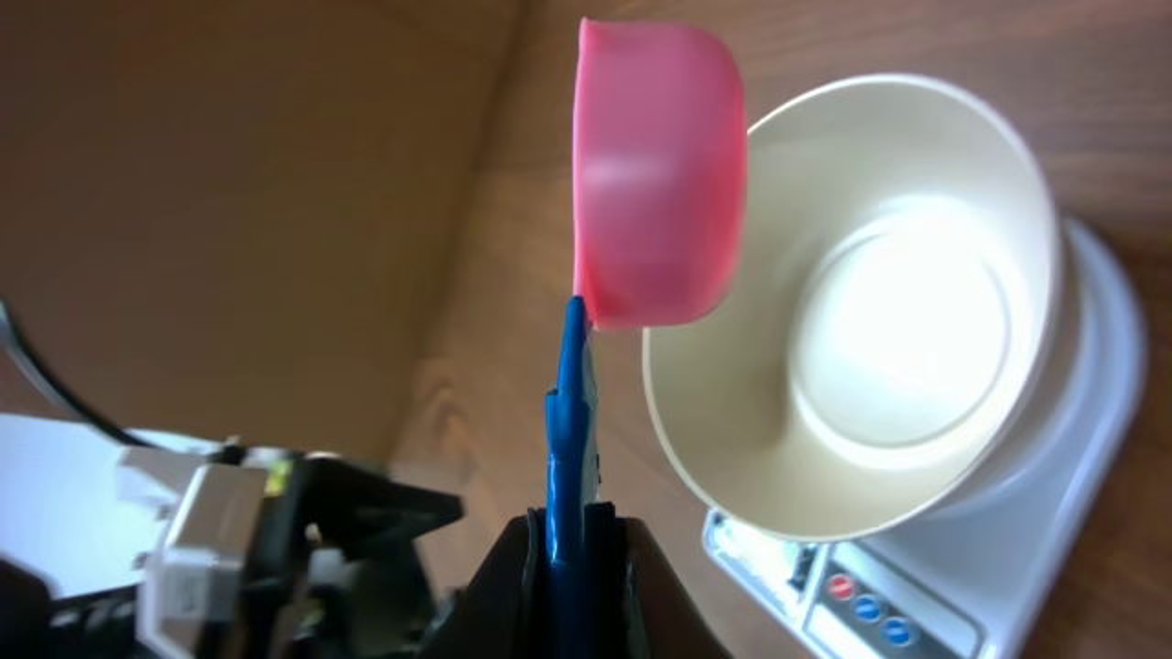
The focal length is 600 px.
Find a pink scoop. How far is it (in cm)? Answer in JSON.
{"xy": [661, 143], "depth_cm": 10.8}
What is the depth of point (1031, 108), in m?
0.252
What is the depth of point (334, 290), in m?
0.898
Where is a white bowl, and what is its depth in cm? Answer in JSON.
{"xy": [835, 392], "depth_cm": 26.7}
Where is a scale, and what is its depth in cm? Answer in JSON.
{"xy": [925, 592], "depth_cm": 23.2}
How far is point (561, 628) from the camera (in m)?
0.073
